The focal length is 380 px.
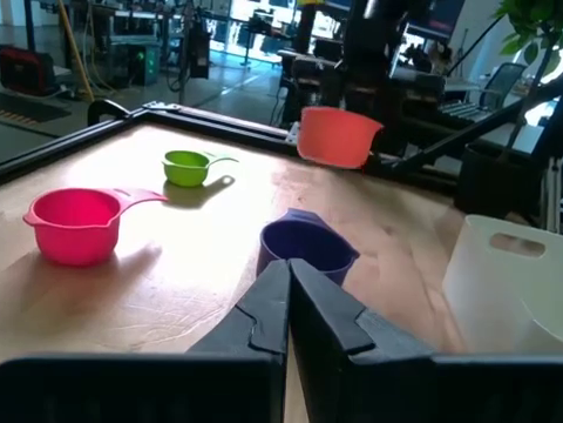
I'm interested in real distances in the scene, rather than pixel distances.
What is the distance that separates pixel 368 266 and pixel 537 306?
0.180 m

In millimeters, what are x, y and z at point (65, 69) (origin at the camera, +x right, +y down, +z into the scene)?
(-2560, -1674, 4299)

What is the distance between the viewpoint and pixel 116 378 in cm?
3.4

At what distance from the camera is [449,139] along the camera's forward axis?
742 mm

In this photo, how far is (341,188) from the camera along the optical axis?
2.180 ft

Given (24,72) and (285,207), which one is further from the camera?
(24,72)

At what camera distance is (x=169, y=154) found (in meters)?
0.547

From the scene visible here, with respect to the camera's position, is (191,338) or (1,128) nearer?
(191,338)

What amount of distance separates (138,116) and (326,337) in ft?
2.556

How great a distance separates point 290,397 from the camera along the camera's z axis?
26.4 cm

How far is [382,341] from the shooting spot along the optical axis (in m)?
0.063

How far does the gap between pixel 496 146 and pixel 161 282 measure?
66.6cm

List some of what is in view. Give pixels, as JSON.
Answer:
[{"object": "orange cup", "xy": [337, 134]}]

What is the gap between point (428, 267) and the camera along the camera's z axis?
1.561 feet

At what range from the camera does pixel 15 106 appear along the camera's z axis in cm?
342.6

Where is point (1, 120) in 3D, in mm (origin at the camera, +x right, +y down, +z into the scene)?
(-2382, -776, 3045)

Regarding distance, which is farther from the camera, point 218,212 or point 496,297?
point 218,212

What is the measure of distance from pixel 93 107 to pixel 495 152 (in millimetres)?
765
